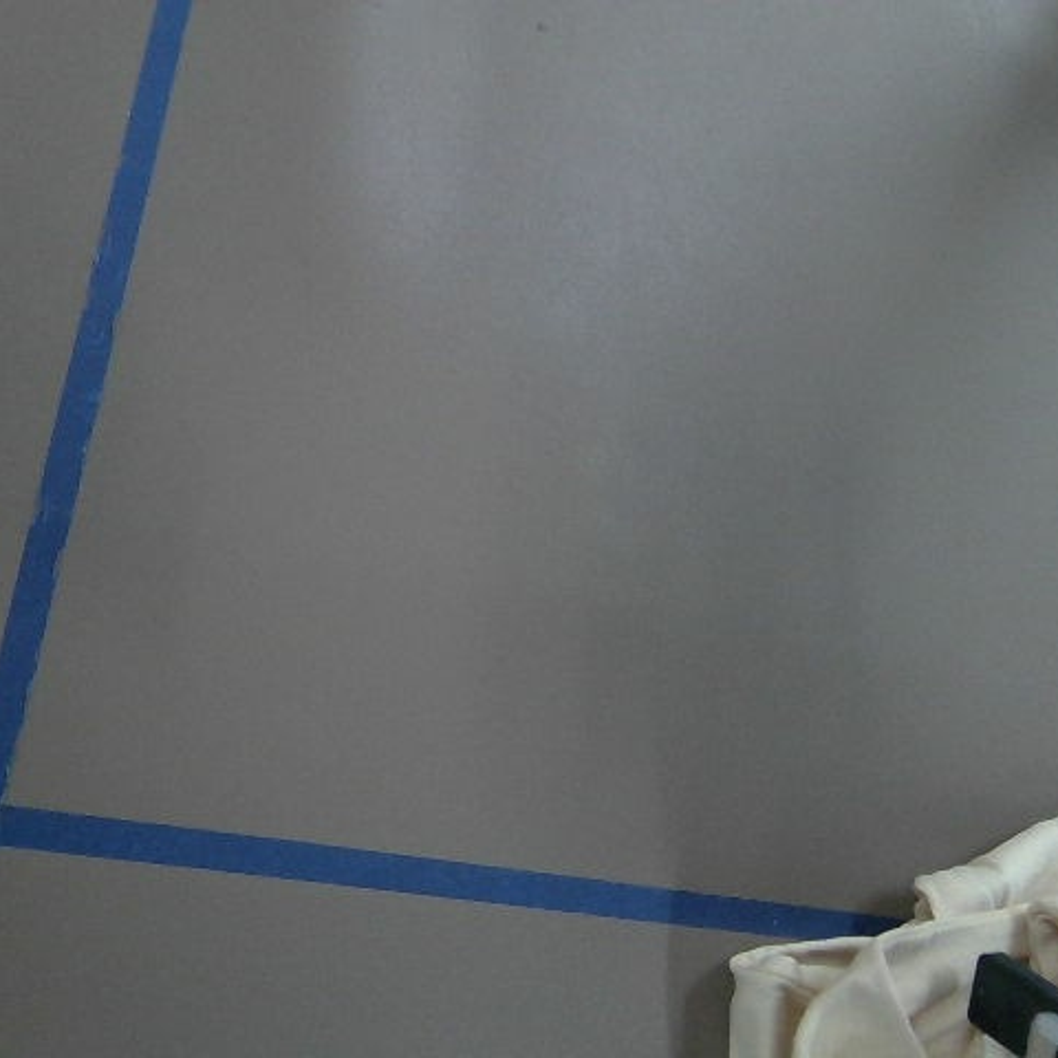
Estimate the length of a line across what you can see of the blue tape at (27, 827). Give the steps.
Real size ≈ 26.3 cm
Edges: (3, 826), (885, 930)
Apparent size = √((885 - 3)² + (930 - 826)²) = 888 px
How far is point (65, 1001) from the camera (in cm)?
25.1
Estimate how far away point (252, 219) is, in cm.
30.4
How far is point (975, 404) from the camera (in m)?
0.376
